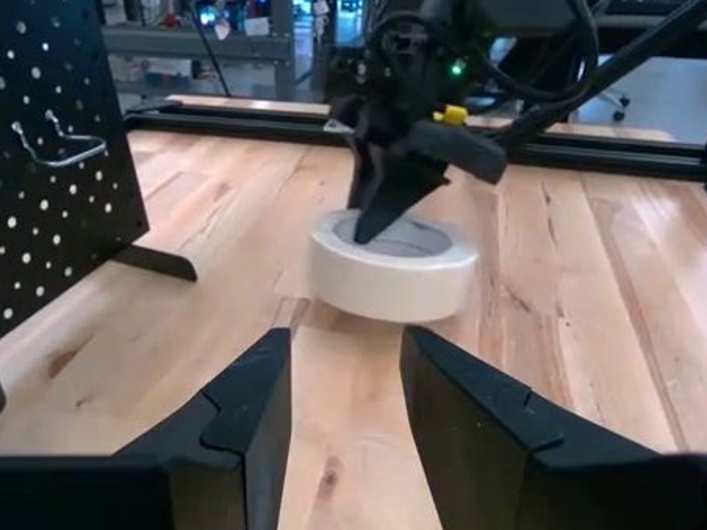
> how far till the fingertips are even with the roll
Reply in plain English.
Along the gripper's pointing direction, the roll lies ahead of the fingertips by 7.4 inches.
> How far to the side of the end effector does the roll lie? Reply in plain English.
Taken left-right from the claw, the roll is located 1.8 inches right.
